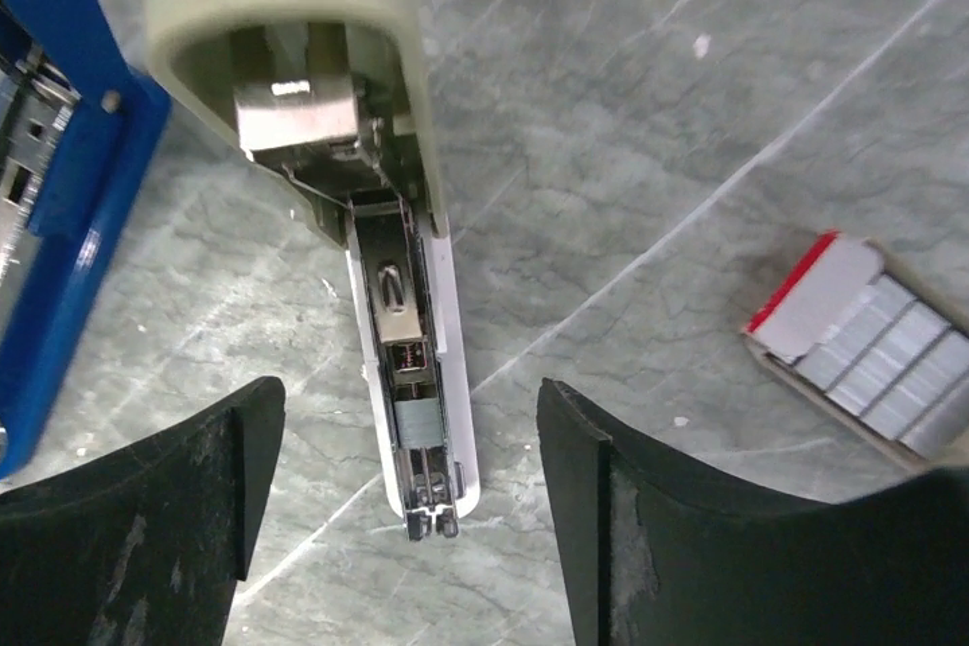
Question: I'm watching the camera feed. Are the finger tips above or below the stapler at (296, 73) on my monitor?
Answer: Below.

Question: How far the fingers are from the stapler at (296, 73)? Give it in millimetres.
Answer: Approximately 98 mm.

